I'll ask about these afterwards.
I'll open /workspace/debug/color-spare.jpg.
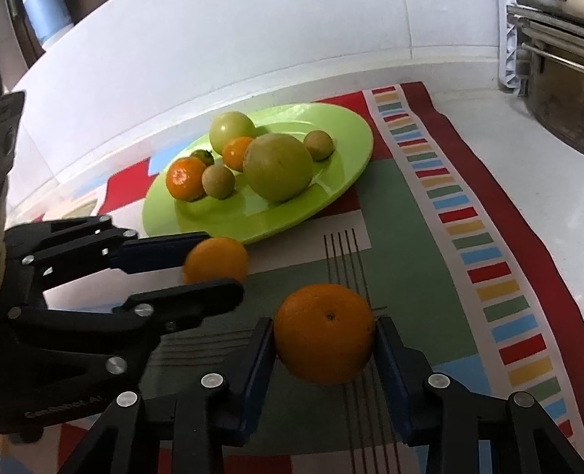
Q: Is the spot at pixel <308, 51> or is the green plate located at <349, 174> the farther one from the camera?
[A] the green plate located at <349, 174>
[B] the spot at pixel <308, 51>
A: B
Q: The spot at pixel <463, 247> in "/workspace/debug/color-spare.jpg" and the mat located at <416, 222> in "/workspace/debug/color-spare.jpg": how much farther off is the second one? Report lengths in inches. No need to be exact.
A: 1 inch
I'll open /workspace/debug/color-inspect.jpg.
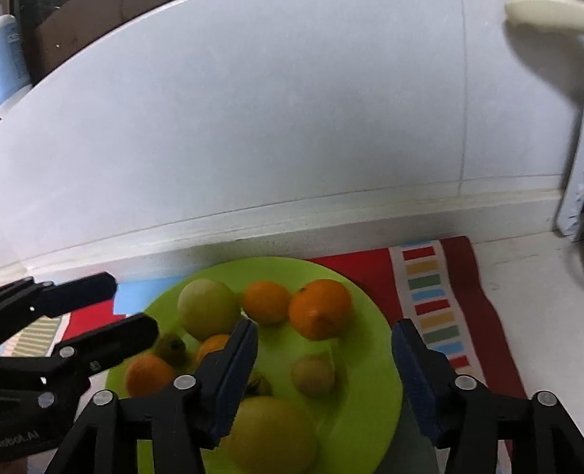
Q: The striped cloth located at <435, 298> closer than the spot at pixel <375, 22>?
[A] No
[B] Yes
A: A
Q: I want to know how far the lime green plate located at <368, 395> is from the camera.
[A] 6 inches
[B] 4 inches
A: A
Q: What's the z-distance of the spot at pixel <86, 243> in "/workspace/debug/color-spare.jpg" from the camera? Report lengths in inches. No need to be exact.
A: 5 inches
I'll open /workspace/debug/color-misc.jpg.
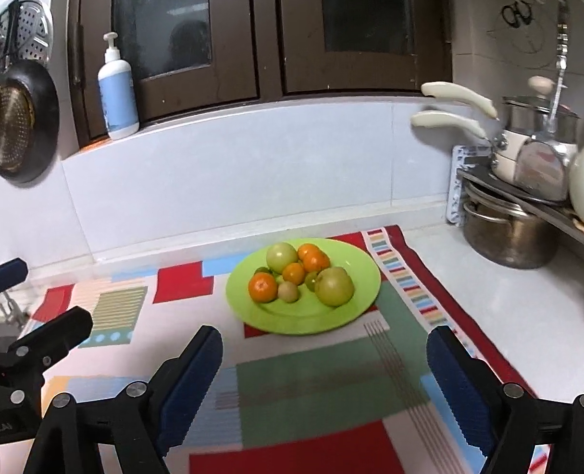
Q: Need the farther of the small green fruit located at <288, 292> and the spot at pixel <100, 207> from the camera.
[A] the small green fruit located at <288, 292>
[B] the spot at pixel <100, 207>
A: B
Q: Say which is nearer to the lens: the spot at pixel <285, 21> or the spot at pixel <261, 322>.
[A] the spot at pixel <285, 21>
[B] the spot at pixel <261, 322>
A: B
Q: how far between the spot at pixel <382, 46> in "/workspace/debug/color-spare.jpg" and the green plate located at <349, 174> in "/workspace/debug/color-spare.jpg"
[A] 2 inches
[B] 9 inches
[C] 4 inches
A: B
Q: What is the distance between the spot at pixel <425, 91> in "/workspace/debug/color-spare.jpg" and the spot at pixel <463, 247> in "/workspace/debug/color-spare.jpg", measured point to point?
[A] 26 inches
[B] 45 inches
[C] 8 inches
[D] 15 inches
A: C
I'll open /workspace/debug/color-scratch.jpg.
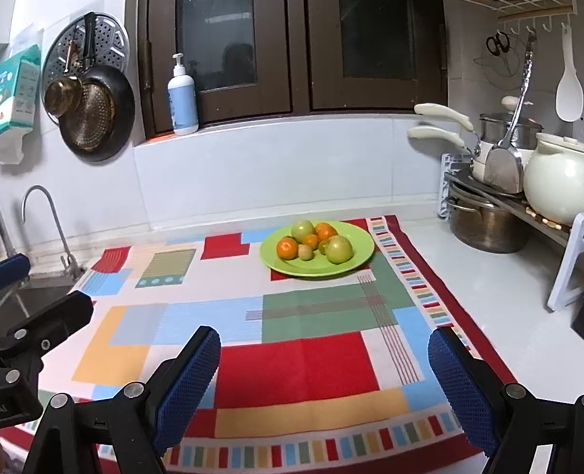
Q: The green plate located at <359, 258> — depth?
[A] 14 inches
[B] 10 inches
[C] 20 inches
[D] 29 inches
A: C
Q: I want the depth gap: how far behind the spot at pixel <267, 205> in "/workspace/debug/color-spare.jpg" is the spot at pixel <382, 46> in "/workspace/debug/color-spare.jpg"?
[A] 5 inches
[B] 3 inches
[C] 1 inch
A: B
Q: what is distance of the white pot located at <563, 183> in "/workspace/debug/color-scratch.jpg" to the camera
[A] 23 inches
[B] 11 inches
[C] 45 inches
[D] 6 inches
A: B
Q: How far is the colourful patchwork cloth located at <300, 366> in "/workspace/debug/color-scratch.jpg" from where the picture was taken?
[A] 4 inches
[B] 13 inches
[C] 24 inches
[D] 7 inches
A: B
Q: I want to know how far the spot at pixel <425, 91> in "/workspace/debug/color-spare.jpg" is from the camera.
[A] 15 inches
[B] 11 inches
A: B
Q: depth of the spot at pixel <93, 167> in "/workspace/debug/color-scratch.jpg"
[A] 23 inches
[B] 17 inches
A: A
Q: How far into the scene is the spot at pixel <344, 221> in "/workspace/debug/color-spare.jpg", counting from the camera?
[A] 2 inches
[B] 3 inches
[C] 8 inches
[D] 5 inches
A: C
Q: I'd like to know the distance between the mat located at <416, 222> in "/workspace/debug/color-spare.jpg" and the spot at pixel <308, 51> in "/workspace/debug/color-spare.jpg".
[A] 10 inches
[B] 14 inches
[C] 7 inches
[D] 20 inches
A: A
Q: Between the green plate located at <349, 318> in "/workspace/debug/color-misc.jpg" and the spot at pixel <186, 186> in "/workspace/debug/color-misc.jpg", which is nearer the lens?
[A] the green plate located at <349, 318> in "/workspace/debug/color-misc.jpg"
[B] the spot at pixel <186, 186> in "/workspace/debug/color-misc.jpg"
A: A
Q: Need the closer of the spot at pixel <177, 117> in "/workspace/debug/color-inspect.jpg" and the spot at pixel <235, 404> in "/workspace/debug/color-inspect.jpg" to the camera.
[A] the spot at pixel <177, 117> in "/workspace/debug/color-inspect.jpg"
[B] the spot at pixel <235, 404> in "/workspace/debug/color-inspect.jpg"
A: B
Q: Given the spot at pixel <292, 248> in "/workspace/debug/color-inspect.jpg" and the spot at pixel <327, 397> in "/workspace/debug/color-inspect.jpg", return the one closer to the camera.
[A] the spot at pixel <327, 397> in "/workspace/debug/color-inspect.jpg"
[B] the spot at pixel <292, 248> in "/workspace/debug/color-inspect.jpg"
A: A
